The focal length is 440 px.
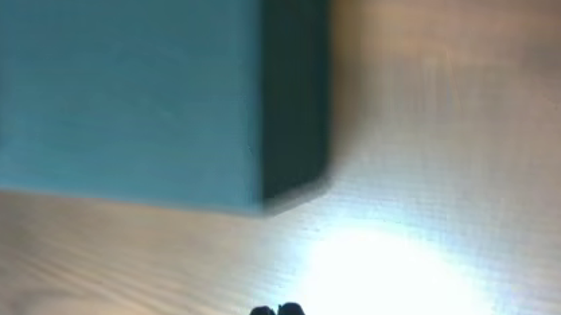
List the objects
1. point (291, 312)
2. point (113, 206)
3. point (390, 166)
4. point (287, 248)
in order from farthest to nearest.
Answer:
point (113, 206), point (287, 248), point (390, 166), point (291, 312)

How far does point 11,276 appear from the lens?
385 millimetres

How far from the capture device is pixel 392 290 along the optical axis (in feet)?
0.762

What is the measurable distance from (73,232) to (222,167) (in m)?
0.223

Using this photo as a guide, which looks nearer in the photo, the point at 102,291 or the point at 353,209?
the point at 353,209

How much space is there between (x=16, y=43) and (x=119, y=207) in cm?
13.5

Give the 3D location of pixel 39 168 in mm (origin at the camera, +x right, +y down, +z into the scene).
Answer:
(-125, 6, 222)

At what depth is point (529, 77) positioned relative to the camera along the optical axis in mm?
199

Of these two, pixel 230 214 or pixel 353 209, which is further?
pixel 230 214

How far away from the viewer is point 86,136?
208mm

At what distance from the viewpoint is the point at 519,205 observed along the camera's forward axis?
0.667ft

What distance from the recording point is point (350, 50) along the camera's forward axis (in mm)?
234

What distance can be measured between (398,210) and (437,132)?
0.145 feet

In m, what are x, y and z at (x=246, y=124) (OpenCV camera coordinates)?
(-0.013, -0.013, 0.174)

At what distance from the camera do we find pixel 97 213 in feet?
1.071

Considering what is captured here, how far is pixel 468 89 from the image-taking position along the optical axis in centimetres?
21.0

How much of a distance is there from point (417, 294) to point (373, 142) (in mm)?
83

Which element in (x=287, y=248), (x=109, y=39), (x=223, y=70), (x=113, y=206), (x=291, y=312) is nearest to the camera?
(x=291, y=312)

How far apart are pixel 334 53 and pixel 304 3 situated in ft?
0.119

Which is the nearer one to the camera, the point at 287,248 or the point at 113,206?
the point at 287,248

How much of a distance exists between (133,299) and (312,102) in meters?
0.204

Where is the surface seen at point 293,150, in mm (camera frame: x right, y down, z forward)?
(6, -3, 205)

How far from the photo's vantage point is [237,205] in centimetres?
18.0
